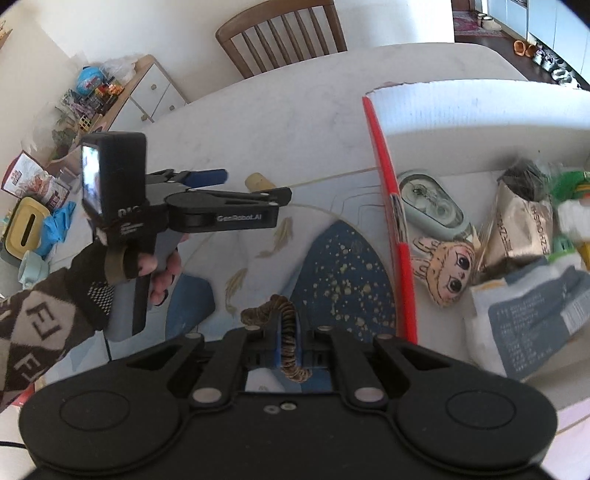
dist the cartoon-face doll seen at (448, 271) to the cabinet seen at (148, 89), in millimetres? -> 1161mm.
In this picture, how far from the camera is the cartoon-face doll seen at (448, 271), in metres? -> 0.179m.
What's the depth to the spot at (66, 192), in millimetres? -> 618mm.
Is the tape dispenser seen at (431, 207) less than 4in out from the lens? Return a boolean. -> False
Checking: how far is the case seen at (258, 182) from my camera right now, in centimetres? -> 29.9cm.
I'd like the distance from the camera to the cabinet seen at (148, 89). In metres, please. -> 0.847m.
